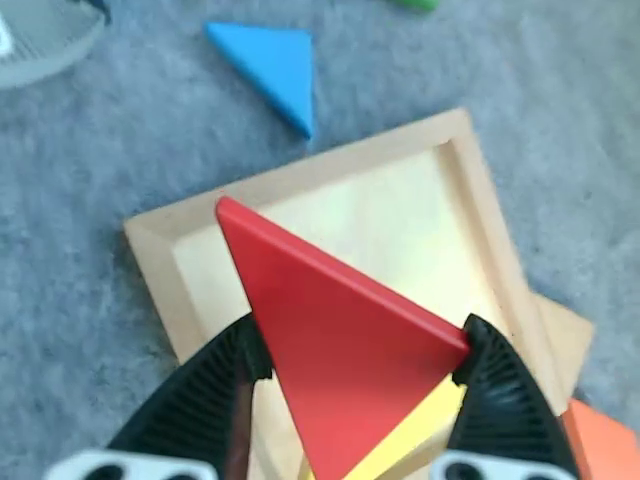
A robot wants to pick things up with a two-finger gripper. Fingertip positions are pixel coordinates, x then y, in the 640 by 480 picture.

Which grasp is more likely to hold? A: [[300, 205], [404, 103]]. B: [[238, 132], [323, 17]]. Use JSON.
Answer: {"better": "B", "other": "misses"}

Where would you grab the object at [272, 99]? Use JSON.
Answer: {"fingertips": [[250, 126], [296, 20]]}

